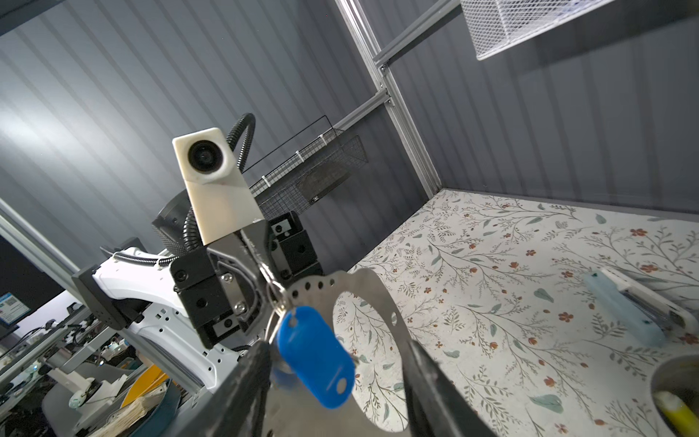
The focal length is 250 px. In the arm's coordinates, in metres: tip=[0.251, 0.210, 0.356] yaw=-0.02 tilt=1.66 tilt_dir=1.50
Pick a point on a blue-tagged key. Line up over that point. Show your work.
Blue-tagged key: pixel (314, 354)
Spot straight below the gripper: (334, 352)
Gap right in the picture ≈ -0.006 m
Gap up in the picture ≈ -0.002 m
Picture right, in the arm's axes = (cos(yaw), sin(yaw)) = (cos(-0.02), sin(-0.02)) = (1.000, -0.020)
Picture up, in the arm's axes = (-sin(yaw), cos(yaw)) = (0.020, 1.000)
Move = gap right × picture right + gap up × picture up = -0.006 × (1.000, -0.020) + (-0.002) × (0.020, 1.000) = (-0.006, -0.002) m
New position = tip + move = (0.251, 0.210) + (-0.006, -0.002) = (0.245, 0.208) m
Length of the move = √((-0.006)² + (-0.002)²) = 0.006 m
Lined up to begin with (within 0.02 m)? 0.006 < 0.02, so yes
